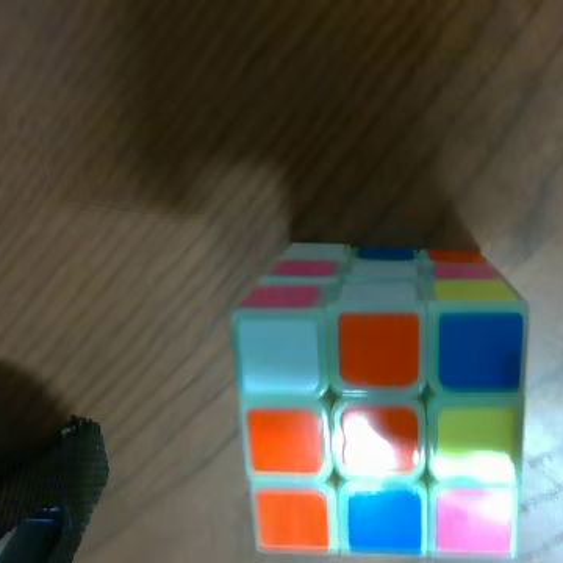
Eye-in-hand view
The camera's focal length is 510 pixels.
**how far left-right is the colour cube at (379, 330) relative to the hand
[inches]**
0.3 right

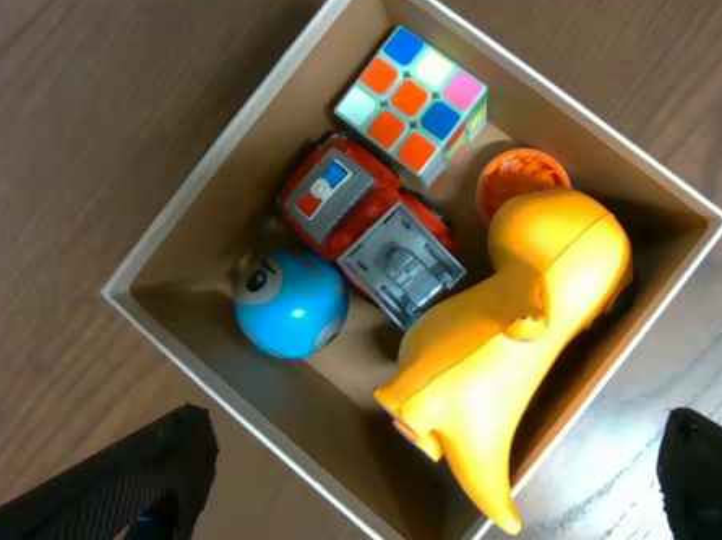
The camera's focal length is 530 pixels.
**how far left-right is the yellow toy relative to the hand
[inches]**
0.8 right

